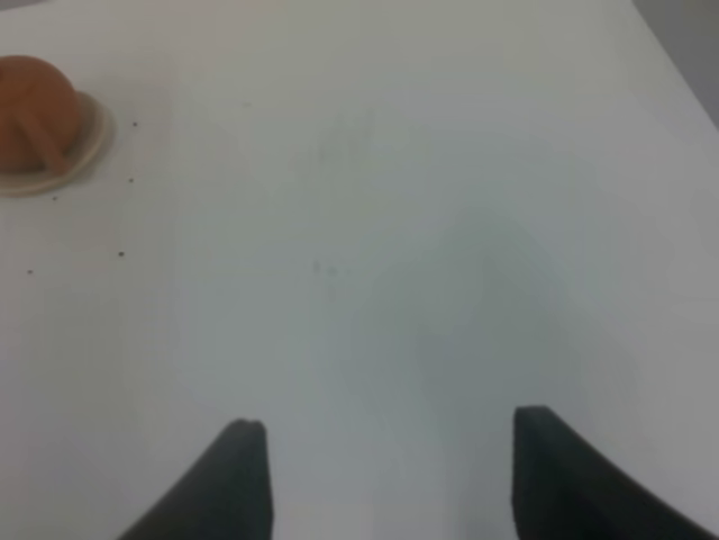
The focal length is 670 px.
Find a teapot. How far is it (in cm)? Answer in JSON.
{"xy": [35, 111], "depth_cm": 44.5}
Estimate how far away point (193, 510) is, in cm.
8.7
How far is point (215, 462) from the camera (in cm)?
9.9
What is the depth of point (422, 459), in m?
0.35
